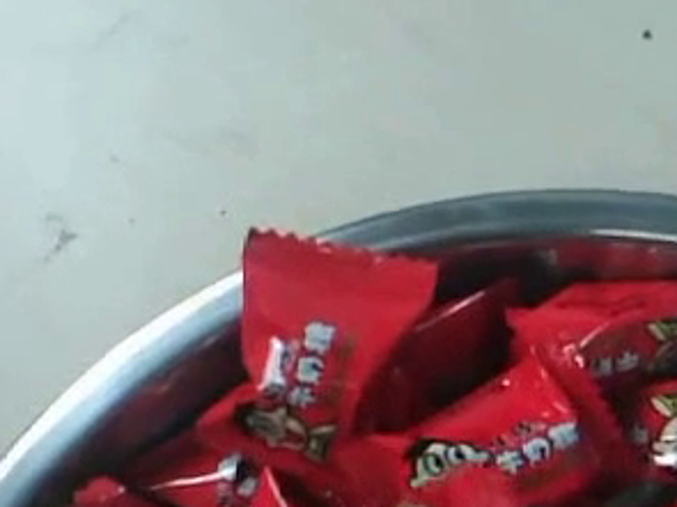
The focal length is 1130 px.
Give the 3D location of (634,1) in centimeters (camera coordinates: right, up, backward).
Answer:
(5.9, 5.0, -22.5)

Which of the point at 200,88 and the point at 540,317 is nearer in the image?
the point at 540,317

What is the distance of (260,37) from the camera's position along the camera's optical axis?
235 mm

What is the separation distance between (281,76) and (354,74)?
1.5cm

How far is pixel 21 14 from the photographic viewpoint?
0.799 feet

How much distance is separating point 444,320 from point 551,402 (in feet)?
0.078

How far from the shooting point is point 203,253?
22.7 cm

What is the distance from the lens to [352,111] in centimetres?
22.9

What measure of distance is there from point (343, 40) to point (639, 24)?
0.059m

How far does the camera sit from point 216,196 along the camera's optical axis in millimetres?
229

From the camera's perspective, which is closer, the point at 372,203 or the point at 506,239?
the point at 506,239

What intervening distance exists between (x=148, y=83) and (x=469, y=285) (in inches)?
3.43

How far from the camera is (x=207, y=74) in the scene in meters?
0.235

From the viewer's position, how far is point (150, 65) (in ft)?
0.778

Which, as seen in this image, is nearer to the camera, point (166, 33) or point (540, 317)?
point (540, 317)

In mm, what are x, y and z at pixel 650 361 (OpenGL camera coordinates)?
(52, -18, -185)

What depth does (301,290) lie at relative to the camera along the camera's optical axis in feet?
0.572

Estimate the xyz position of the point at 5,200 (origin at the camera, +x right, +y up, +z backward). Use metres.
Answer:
(-0.067, 0.011, -0.235)

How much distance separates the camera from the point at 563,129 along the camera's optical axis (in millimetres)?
222

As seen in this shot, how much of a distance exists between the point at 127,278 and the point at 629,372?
0.101 m

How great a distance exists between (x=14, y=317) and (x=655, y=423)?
0.415ft
